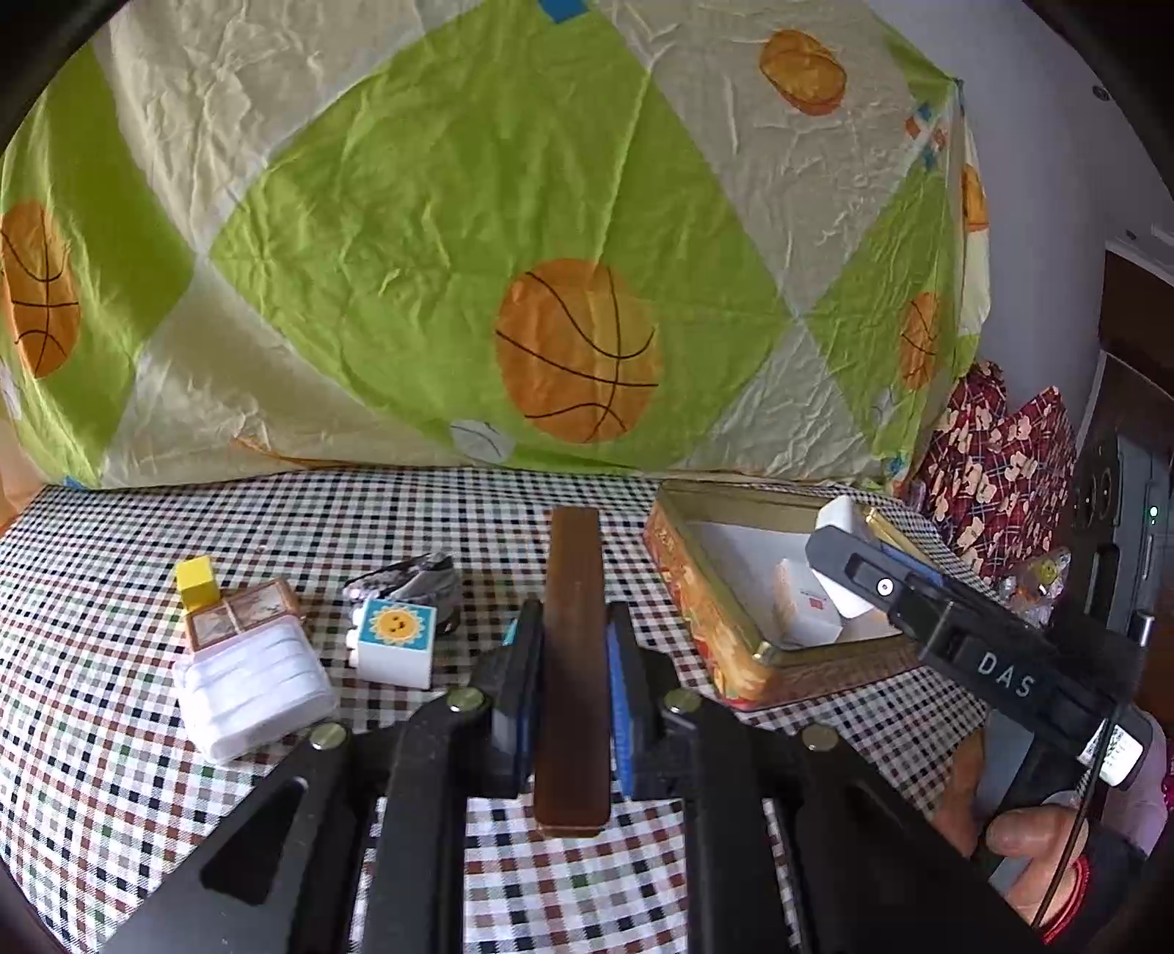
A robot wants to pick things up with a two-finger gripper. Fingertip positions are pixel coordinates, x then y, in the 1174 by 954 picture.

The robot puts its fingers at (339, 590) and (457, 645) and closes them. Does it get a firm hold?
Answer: Yes

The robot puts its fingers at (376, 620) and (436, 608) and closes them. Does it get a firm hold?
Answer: No

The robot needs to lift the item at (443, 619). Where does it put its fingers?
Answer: [[332, 624], [482, 620]]

